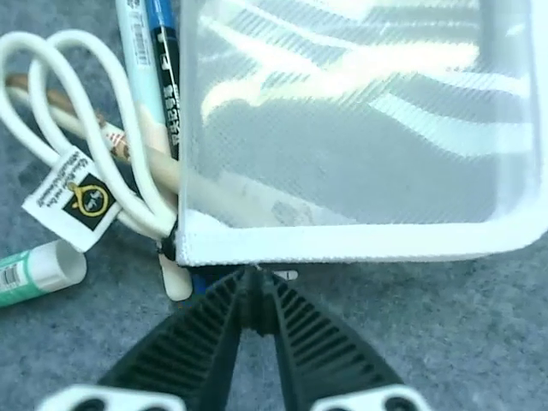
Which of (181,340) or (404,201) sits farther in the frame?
(404,201)

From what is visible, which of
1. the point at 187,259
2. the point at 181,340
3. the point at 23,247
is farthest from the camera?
the point at 23,247

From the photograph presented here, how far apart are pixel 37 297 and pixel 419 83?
0.189 metres

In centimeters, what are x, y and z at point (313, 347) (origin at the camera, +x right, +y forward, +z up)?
(0.7, 9.2, -3.4)

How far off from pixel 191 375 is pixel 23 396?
144 millimetres

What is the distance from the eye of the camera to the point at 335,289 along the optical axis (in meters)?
0.163

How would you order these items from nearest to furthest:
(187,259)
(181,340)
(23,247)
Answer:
(181,340)
(187,259)
(23,247)

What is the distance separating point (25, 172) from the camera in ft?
0.561

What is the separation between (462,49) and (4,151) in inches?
7.91

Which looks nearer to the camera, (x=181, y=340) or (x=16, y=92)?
(x=181, y=340)

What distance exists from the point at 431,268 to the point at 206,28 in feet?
0.449

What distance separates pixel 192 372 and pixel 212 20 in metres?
0.138

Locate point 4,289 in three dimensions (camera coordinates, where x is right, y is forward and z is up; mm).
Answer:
(-112, 154, -34)

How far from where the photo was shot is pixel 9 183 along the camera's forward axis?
172mm

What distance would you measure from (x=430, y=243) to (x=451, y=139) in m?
0.050

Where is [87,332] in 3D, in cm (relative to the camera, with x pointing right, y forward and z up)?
(-8.7, 17.1, -5.6)

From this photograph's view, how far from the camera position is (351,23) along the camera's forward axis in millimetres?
160

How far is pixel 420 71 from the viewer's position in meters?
0.158

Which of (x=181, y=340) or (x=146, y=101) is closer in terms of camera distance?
(x=181, y=340)

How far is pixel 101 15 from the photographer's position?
16.6 centimetres

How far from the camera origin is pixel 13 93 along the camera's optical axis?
152 mm

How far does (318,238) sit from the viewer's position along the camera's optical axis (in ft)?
0.448

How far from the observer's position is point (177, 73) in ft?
0.520
